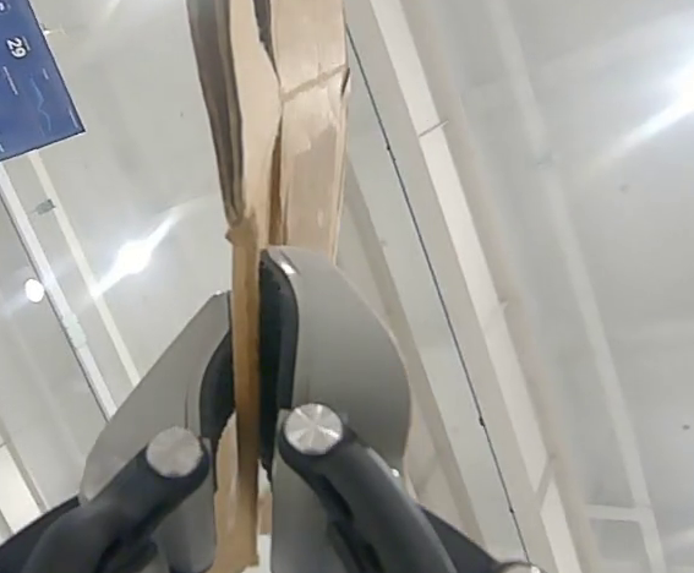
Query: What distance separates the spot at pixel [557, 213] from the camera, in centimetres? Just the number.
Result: 471.9
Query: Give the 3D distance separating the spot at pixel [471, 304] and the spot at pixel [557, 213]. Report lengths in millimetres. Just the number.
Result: 901
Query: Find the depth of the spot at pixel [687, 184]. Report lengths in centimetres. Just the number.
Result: 424.7
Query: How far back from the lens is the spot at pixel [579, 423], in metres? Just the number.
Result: 5.504
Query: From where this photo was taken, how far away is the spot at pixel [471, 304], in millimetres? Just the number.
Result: 4709
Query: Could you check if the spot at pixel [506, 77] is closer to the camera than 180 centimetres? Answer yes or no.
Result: no
